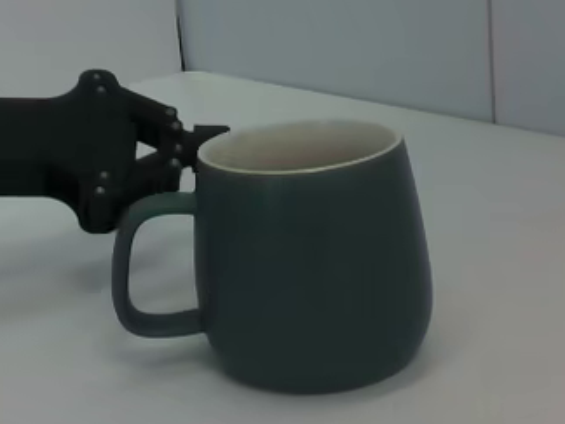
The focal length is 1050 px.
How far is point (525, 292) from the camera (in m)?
0.475
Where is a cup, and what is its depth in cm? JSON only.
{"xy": [309, 246], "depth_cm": 39.3}
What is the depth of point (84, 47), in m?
1.024
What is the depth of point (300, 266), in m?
0.394
